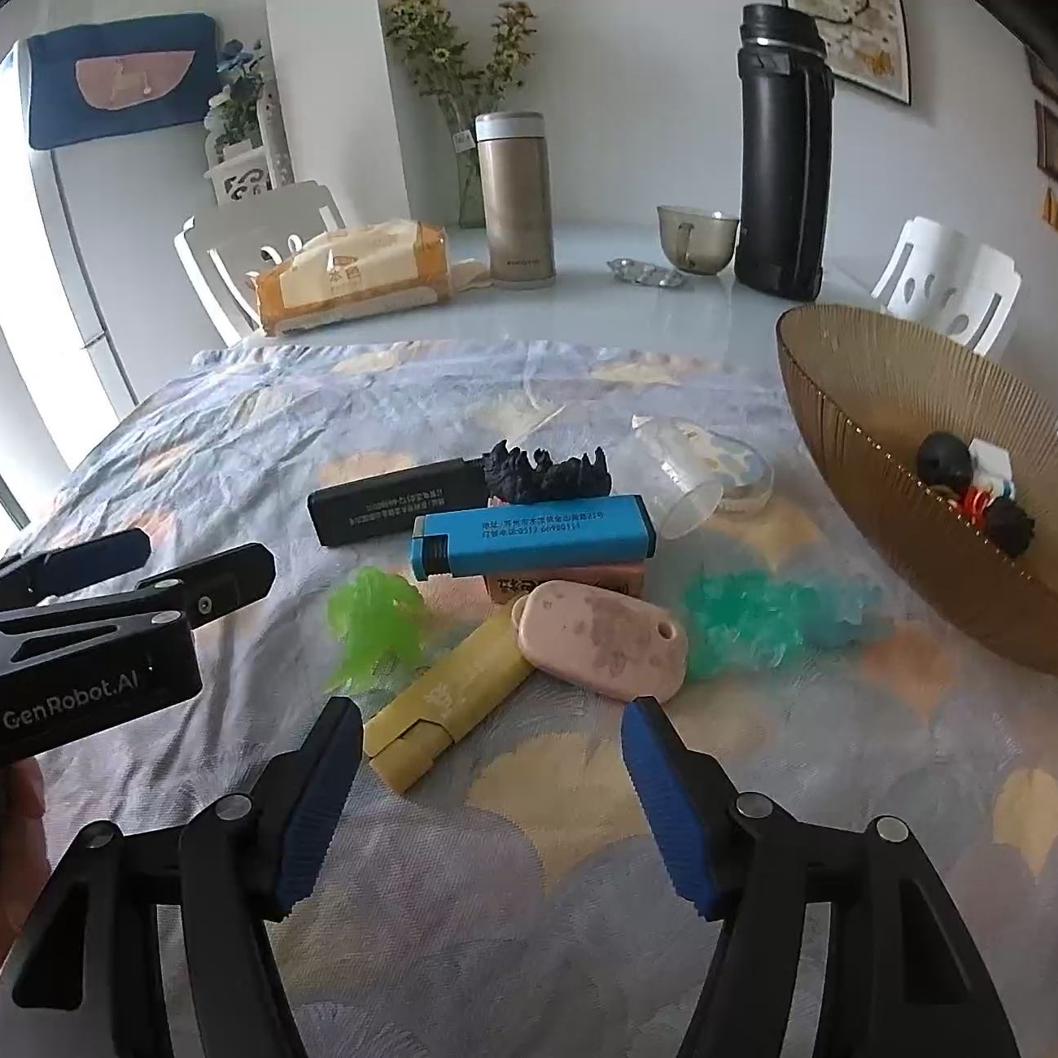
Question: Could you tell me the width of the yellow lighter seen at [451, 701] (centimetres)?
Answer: 2.3 centimetres

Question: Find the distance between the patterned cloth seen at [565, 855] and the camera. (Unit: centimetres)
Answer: 12.2 centimetres

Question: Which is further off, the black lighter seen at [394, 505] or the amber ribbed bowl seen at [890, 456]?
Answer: the black lighter

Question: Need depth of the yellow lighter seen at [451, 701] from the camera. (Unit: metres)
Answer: 0.146 metres

